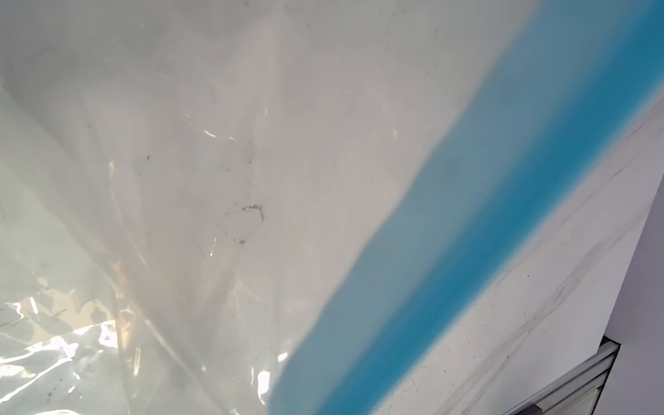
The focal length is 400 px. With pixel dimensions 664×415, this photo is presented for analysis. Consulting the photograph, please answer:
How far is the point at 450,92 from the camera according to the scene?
26.1cm

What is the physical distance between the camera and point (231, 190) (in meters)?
0.185

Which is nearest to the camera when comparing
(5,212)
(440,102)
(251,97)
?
(5,212)

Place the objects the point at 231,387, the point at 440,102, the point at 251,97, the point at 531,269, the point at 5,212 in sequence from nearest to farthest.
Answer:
1. the point at 5,212
2. the point at 251,97
3. the point at 231,387
4. the point at 440,102
5. the point at 531,269

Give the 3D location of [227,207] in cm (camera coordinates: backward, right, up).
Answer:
(-18.6, -5.1, 0.0)

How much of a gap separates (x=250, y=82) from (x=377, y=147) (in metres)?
0.087

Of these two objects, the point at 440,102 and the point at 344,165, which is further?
the point at 440,102

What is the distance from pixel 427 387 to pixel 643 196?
357 millimetres

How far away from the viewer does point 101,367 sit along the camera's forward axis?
0.168 metres

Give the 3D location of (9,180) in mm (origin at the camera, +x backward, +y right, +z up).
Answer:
(-128, -114, 9)

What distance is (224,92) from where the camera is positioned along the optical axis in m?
0.170

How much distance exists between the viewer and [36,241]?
0.138 meters

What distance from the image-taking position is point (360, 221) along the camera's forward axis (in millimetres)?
245

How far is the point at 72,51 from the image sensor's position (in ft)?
0.429

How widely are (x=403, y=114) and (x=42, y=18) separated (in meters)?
0.179

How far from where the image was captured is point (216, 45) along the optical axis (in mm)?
162

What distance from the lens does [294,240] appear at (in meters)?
0.218

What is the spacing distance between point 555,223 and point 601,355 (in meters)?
0.344

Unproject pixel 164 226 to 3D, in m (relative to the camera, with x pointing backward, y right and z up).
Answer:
(-0.169, -0.074, -0.008)

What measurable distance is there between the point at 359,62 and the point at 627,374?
691 mm

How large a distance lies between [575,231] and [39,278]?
1.507 feet

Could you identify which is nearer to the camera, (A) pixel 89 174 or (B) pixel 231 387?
(A) pixel 89 174

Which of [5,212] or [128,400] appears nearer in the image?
[5,212]
